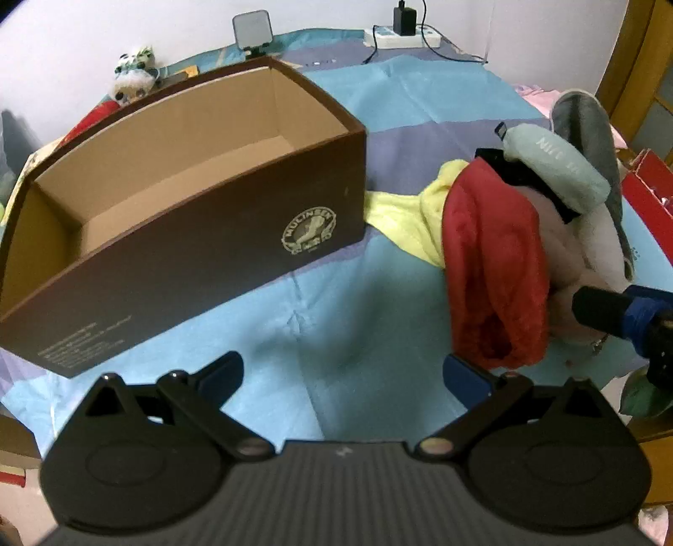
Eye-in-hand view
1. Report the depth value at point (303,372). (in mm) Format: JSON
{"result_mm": 210}
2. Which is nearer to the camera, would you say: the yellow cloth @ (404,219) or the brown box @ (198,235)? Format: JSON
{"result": "brown box"}
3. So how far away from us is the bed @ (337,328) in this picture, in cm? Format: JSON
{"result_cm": 22.8}
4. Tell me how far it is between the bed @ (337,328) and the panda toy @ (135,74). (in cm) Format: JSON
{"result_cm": 62.4}
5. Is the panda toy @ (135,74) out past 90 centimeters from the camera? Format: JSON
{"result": false}
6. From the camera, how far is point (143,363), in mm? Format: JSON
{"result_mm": 210}
